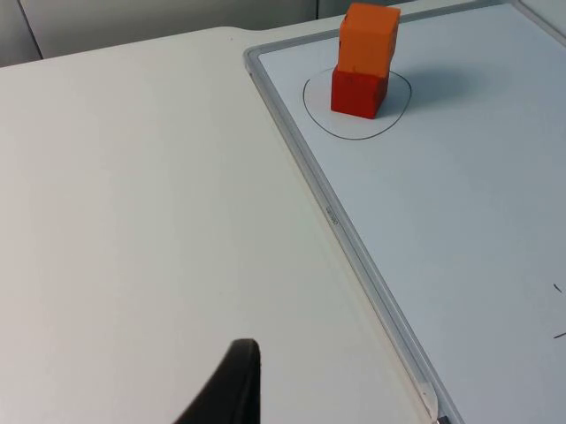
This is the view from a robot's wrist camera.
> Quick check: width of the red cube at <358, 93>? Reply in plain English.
The red cube at <358, 93>: about 56 millimetres.
